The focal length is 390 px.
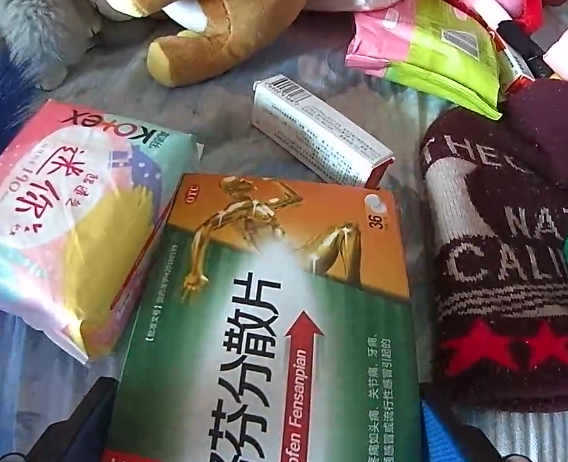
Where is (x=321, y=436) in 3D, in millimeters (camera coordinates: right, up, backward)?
(10, -52, -89)

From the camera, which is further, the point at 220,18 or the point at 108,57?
the point at 108,57

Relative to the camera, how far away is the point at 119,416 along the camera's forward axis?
0.087 metres

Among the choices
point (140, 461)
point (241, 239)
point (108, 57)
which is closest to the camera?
point (140, 461)

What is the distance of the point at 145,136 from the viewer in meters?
0.137

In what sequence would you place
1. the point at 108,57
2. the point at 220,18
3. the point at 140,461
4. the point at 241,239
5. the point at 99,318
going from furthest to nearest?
the point at 108,57 > the point at 220,18 > the point at 241,239 > the point at 99,318 > the point at 140,461

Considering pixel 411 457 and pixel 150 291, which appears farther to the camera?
pixel 150 291

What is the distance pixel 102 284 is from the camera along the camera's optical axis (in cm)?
10.6

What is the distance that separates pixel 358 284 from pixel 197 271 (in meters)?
0.050

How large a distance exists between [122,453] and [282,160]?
0.158 meters

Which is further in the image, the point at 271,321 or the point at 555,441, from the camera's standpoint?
the point at 555,441

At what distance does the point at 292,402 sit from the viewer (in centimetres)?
9.5

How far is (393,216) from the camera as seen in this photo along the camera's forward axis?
14.2 cm

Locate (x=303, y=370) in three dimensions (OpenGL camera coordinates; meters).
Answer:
(0.005, -0.037, -0.101)

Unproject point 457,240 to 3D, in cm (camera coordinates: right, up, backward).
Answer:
(7.5, -0.3, -15.8)

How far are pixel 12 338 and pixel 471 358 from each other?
189 mm

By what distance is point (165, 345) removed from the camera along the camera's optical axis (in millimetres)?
102

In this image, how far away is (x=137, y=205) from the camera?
0.121 m

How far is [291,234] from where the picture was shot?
5.15 inches

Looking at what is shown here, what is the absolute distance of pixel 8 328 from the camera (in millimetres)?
140

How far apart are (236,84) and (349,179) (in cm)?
11.2

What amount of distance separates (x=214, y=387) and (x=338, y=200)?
3.16 inches

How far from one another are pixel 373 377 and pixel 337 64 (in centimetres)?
22.3
